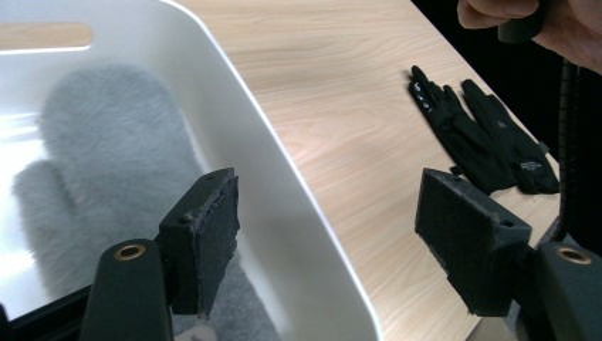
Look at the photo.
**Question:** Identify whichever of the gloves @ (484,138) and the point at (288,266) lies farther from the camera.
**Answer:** the gloves @ (484,138)

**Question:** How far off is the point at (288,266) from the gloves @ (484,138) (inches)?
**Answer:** 15.0in

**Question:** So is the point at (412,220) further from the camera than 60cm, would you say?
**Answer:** no

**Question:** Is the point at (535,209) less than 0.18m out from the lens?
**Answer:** no

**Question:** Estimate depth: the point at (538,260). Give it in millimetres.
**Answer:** 63mm

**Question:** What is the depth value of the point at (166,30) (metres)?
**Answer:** 0.224m

